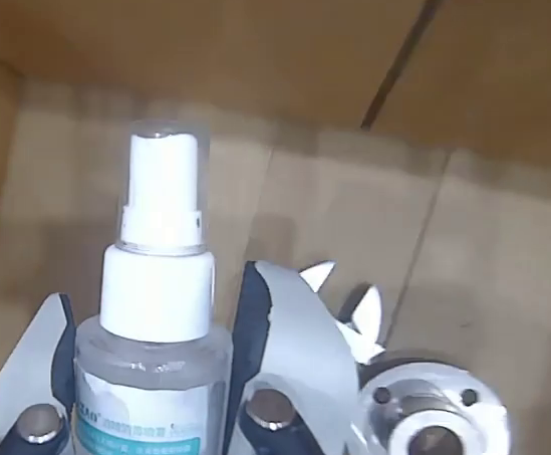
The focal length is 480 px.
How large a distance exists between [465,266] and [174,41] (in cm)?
12.8

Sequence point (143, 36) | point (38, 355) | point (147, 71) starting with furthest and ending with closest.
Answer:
1. point (147, 71)
2. point (143, 36)
3. point (38, 355)

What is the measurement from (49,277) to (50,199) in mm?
35

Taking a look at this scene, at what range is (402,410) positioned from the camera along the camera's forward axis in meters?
0.176

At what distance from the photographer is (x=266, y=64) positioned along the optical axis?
0.483ft

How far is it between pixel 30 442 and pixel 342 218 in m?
0.146

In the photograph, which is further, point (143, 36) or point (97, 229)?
point (97, 229)

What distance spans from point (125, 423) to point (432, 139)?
0.145 m

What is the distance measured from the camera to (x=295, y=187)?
197mm

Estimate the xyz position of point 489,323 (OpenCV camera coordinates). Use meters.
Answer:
(0.077, 0.035, 0.190)

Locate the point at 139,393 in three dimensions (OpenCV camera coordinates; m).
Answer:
(-0.027, 0.032, 0.088)

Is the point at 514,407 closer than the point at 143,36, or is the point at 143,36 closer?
the point at 143,36

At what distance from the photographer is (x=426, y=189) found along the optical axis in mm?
194

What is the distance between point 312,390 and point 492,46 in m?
0.082

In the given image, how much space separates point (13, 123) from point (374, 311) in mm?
170

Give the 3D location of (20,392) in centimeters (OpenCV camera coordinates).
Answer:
(-4.8, 3.1, 8.1)

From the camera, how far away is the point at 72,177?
20.0 cm

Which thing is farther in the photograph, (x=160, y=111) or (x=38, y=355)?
(x=160, y=111)

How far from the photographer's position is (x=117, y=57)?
0.161 m

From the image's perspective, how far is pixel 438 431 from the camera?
174 millimetres

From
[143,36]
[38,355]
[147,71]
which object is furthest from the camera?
[147,71]

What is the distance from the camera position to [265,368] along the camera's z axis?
8.7cm

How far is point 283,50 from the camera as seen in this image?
13.7 cm
